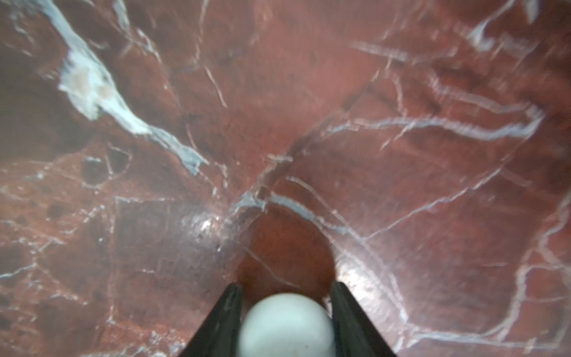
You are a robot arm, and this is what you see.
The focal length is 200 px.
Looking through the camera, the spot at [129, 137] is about 87 millimeters away.
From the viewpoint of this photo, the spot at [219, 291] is 99 millimeters away.
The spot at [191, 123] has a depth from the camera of 86 millimeters.
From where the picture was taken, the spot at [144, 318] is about 101 millimeters away.
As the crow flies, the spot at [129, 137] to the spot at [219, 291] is 78 millimeters.
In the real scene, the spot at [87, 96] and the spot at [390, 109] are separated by 128 millimeters, point to point.
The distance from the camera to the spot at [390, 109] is 86 millimeters.
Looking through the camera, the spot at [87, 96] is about 84 millimeters away.
